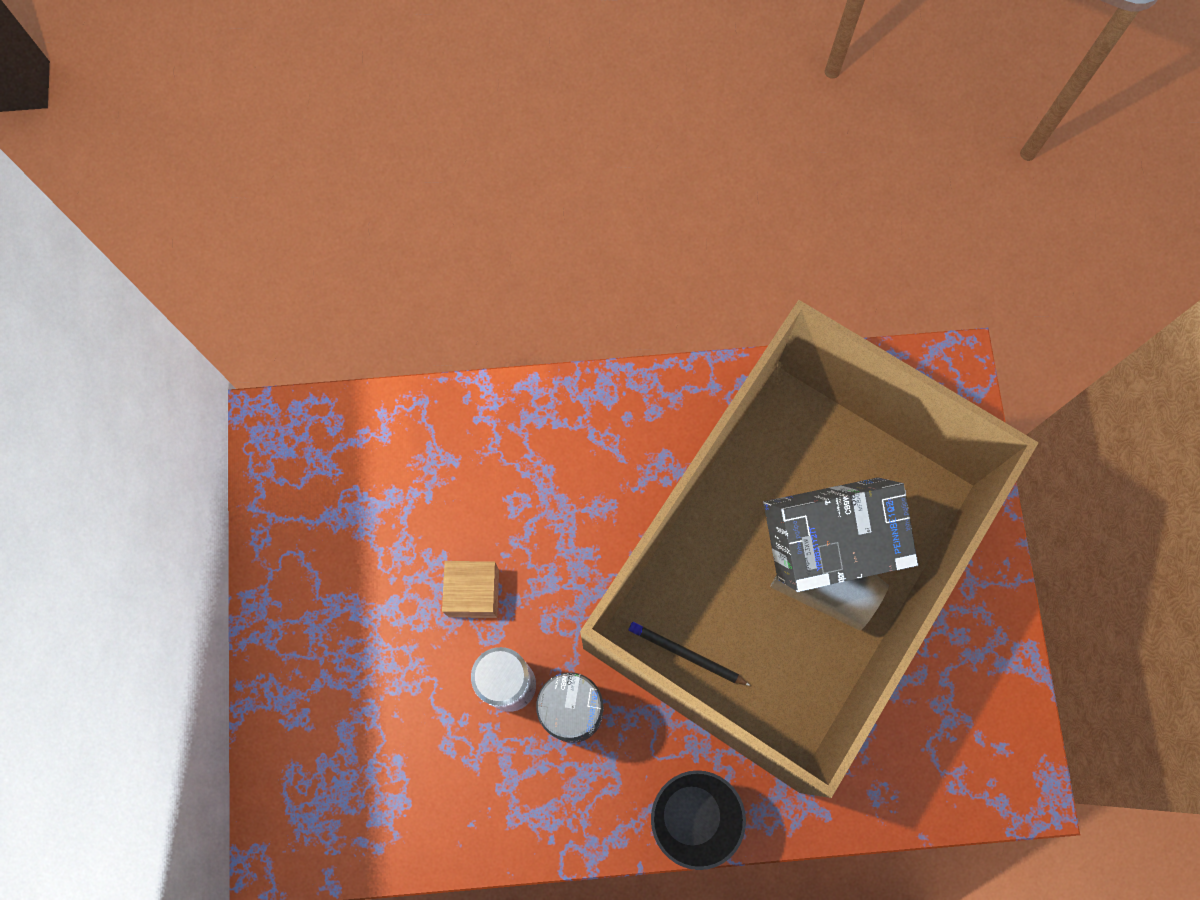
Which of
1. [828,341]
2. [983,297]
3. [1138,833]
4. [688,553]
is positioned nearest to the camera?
[828,341]

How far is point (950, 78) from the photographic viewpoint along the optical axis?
84.34 inches

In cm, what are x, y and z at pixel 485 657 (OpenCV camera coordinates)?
(-10.5, 19.1, 108.0)

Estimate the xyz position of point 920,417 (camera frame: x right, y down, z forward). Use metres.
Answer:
(0.322, -0.033, 1.182)

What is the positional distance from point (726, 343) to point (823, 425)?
0.756m

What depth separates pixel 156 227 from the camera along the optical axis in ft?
6.793

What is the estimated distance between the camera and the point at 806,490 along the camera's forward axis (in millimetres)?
1254

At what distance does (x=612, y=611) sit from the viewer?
3.829 feet

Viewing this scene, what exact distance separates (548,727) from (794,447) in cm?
41.5

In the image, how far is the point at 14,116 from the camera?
2.128 meters

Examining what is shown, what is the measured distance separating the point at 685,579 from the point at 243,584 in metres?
0.463

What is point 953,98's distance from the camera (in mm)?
2132

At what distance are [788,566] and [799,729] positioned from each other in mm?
196

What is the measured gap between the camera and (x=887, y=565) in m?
1.097

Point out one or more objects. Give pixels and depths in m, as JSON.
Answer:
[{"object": "pen", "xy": [687, 654], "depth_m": 1.199}, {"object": "can", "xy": [503, 679], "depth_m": 1.075}]

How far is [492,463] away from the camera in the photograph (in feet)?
4.151

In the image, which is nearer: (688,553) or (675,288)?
(688,553)

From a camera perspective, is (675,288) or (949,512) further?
(675,288)
